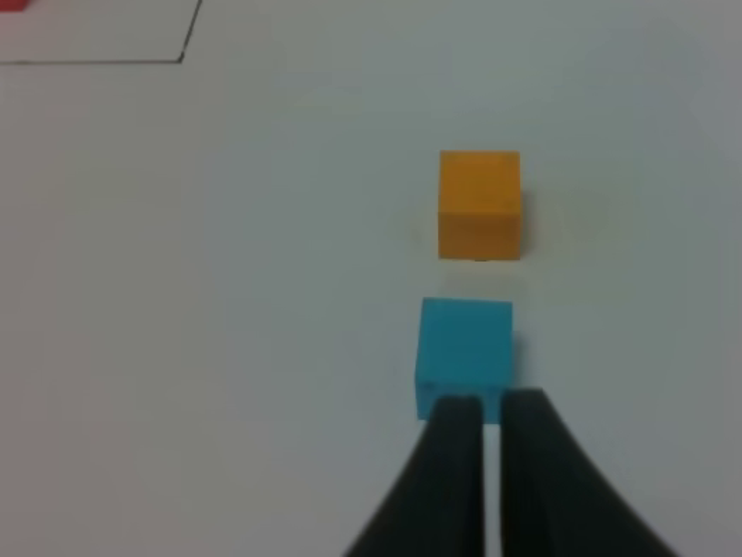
The sideways direction that takes the gripper away from the orange block at column 478, row 181 is left.
Vertical direction in the photo, the teal-blue cube at column 467, row 352 to the orange block at column 478, row 181: up.
